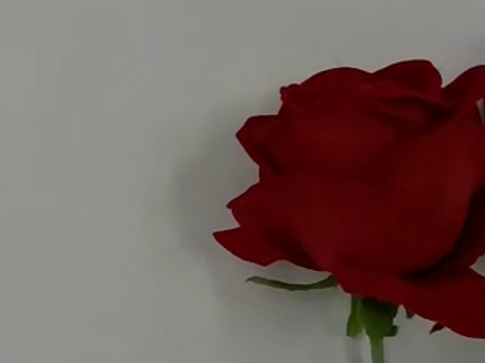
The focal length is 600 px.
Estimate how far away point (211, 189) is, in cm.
20.8
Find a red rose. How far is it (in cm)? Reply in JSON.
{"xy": [399, 185], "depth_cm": 15.5}
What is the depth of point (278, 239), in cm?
18.5
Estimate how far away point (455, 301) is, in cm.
16.5
